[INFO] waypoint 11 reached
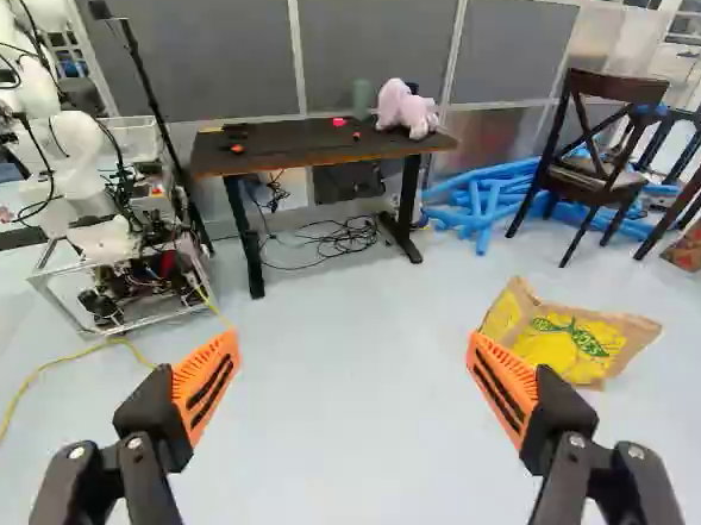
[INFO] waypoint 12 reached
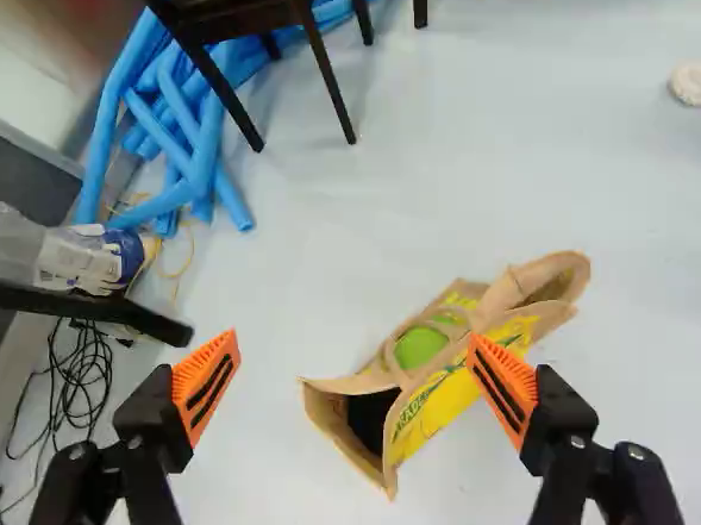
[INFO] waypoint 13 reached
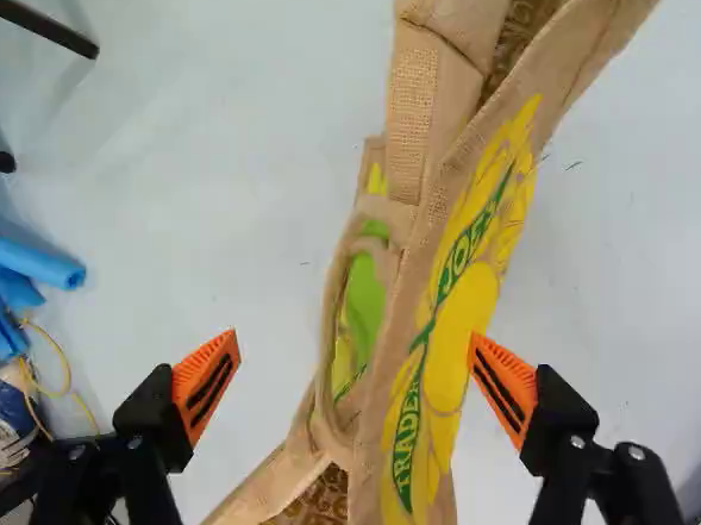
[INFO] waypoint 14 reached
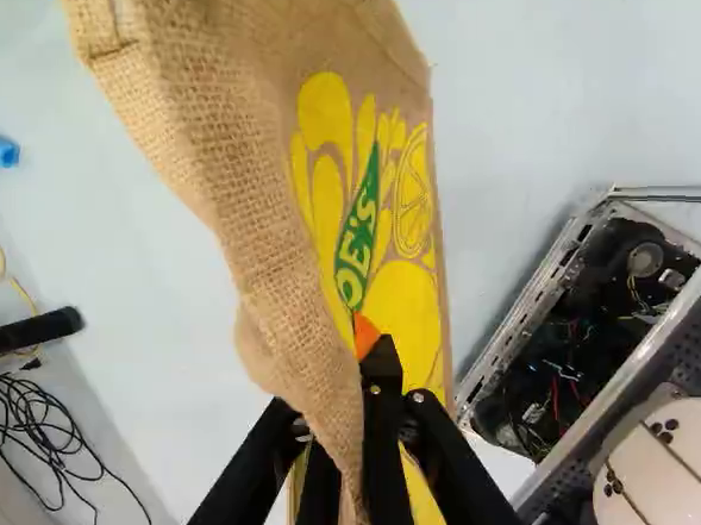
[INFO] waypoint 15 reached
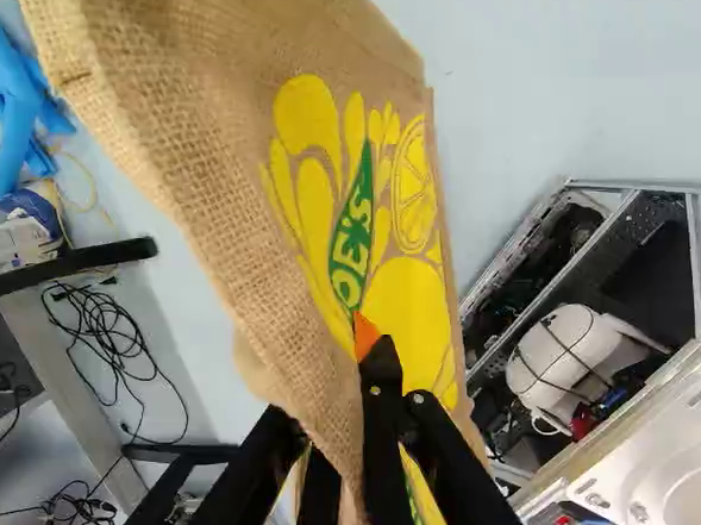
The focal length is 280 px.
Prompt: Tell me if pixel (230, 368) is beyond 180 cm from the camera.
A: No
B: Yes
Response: A: No

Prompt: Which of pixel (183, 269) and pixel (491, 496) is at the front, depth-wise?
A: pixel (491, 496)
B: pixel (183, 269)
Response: A: pixel (491, 496)

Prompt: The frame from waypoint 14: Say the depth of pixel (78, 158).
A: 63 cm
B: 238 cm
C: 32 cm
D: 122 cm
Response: A: 63 cm

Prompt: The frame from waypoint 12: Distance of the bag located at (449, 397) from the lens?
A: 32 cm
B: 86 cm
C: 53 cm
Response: C: 53 cm

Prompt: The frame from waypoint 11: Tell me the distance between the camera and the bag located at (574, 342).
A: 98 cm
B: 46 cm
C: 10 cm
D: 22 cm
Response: A: 98 cm

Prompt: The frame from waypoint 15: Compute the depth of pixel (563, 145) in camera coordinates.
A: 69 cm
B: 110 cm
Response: A: 69 cm

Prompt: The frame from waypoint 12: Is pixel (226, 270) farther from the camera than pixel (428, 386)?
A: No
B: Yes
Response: B: Yes

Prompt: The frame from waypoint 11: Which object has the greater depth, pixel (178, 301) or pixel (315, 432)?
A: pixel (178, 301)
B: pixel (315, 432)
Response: A: pixel (178, 301)

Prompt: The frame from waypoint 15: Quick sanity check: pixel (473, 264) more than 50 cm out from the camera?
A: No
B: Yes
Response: B: Yes

